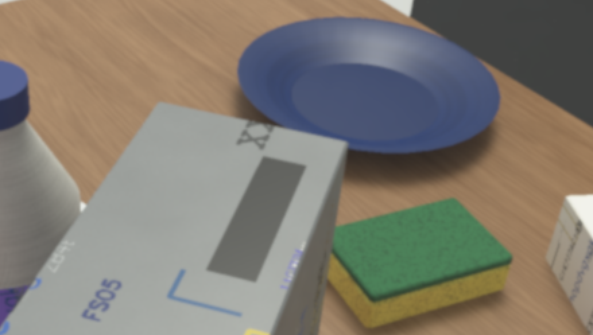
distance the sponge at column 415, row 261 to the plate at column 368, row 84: 224 mm
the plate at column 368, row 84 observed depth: 750 mm
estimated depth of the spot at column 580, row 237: 568 mm
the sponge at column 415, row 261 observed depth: 557 mm
